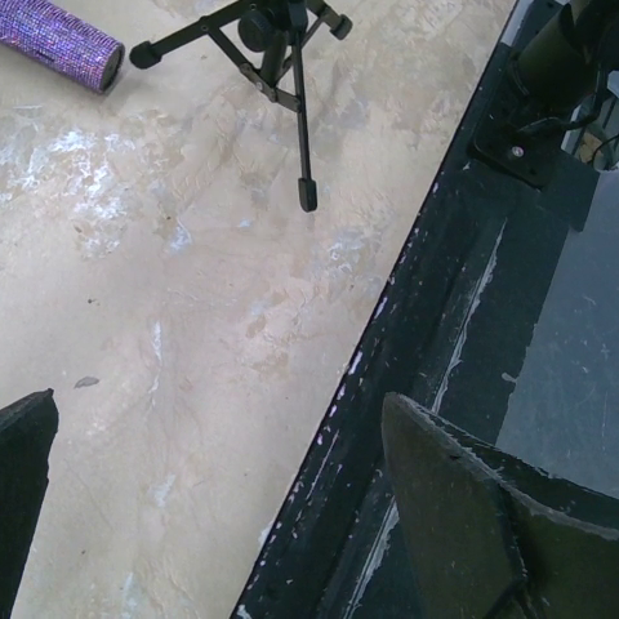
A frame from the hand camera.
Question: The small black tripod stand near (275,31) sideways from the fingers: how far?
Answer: Roughly 2.6 cm right for the small black tripod stand near (275,31).

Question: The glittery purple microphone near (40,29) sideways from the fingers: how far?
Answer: Roughly 12.8 cm left for the glittery purple microphone near (40,29).

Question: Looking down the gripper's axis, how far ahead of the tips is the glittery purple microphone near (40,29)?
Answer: The glittery purple microphone near (40,29): 30.1 cm.

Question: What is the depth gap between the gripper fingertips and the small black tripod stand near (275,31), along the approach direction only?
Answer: Approx. 28.0 cm.

